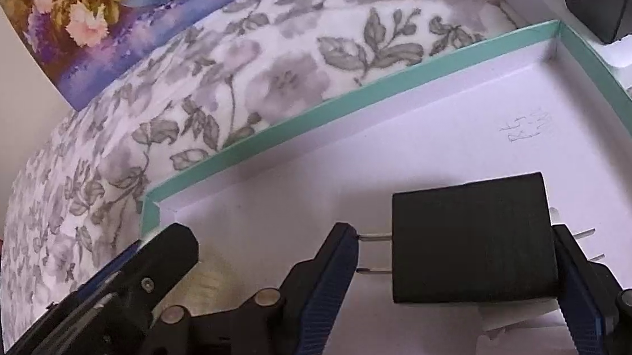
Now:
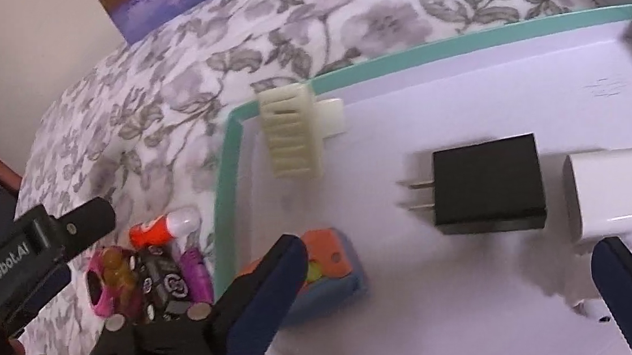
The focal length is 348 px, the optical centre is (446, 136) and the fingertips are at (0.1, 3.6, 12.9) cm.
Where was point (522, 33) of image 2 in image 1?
[425, 74]
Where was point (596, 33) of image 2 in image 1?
[511, 61]
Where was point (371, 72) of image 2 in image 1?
[268, 141]
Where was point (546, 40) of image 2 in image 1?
[453, 79]
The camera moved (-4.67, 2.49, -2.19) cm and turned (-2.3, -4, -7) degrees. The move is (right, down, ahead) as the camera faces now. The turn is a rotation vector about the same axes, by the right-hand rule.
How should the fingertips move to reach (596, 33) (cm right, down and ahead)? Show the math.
In image 1: (511, 61)
Lens distortion: too large to triangulate
Depth by eye ≈ 21.5 cm
Right of the camera ≈ 10.3 cm
Down from the camera ≈ -7.1 cm
From the fingertips = (right, down, depth) - fingertips = (10.3, -7.1, 21.5) - (0.1, 3.6, 12.9) = (10.2, -10.7, 8.6) cm
Between the fingers? no
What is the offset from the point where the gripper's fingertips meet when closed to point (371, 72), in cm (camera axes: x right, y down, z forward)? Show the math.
In image 1: (268, 141)
Lens distortion: too large to triangulate
Depth by eye ≈ 21.0 cm
Right of the camera ≈ -4.6 cm
Down from the camera ≈ -4.0 cm
From the fingertips = (right, down, depth) - fingertips = (-4.6, -4.0, 21.0) - (0.1, 3.6, 12.9) = (-4.7, -7.6, 8.1) cm
Between the fingers? no
